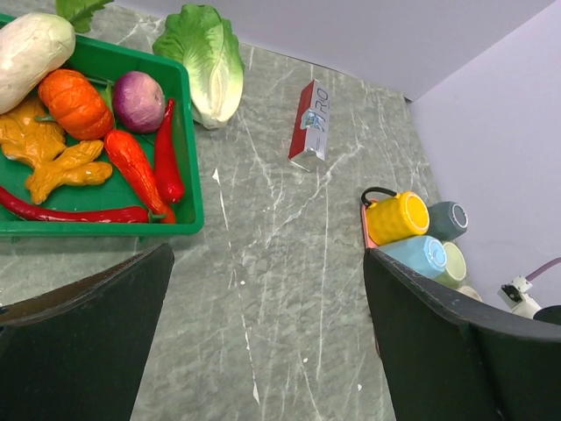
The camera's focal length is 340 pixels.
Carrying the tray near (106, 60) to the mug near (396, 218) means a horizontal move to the right in the frame.
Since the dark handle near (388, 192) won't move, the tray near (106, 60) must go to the right in the image to meet it.
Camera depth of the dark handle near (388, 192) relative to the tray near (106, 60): farther.
